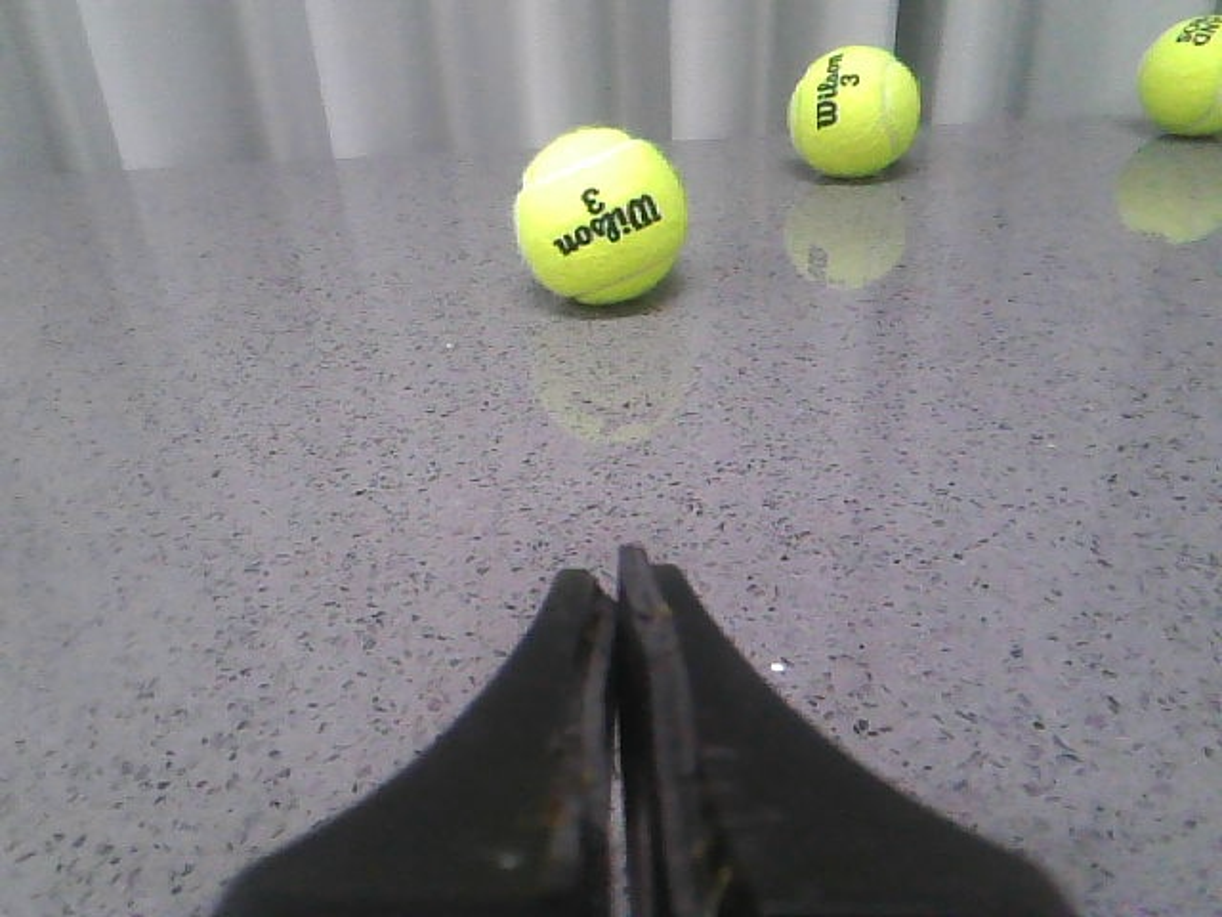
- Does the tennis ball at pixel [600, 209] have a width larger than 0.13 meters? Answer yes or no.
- No.
